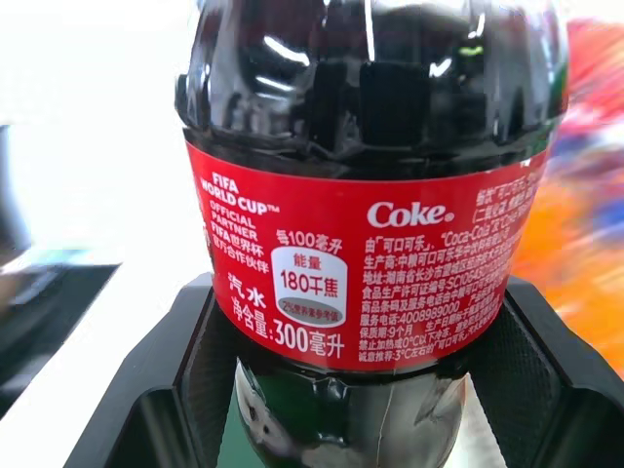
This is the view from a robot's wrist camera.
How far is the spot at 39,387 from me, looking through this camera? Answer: 10.9 inches
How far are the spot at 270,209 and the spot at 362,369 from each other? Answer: 1.2 inches
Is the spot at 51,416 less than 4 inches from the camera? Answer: No
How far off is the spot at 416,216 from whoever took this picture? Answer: 2.0 inches
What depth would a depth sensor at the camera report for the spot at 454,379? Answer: 2.8 inches
